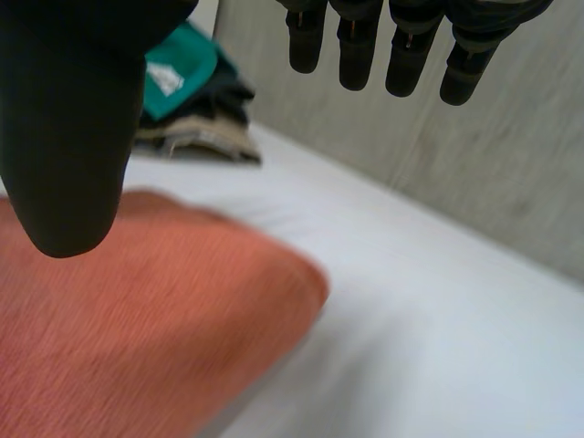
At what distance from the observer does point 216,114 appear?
529 mm

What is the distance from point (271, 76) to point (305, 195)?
1.386 feet

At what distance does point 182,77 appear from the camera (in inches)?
20.48

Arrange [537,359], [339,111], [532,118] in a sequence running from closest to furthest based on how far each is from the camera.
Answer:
[537,359]
[532,118]
[339,111]

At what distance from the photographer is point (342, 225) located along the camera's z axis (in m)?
0.470

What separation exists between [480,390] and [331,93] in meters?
0.610

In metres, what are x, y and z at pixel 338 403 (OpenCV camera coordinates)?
(0.031, 0.120, 0.229)

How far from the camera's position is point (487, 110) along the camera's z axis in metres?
0.578

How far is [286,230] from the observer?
1.356 ft

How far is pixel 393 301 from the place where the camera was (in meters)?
0.348

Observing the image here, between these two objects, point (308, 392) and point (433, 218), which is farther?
point (433, 218)

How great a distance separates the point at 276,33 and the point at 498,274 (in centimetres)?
65.8

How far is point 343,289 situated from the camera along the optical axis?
34.1 cm

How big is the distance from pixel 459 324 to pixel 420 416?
0.451ft

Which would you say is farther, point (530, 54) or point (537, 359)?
point (530, 54)

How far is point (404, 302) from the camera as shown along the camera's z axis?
352mm

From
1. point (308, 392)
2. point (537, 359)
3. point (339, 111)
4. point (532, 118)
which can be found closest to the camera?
point (308, 392)

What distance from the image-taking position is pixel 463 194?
62.4cm

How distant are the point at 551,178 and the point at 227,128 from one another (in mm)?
499

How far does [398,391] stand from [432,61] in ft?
1.834

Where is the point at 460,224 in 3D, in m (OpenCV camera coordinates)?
(0.305, 0.016, 0.636)

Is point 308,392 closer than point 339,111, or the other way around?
point 308,392

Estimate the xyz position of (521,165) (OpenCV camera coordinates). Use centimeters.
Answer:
(36.8, -8.0, 56.4)
